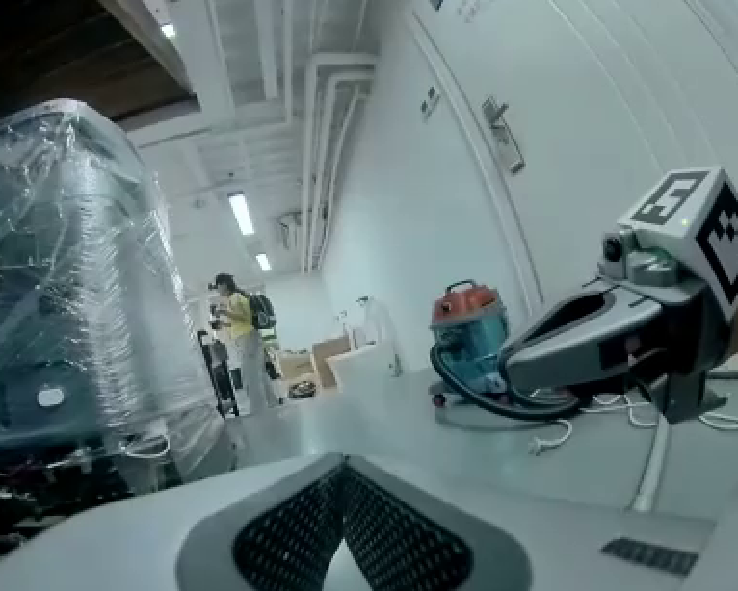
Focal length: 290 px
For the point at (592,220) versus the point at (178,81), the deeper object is the point at (178,81).
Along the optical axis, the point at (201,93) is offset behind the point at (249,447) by 0.65 metres.
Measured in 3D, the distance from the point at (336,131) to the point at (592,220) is 2.54 metres.
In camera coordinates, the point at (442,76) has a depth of 1.29 metres.
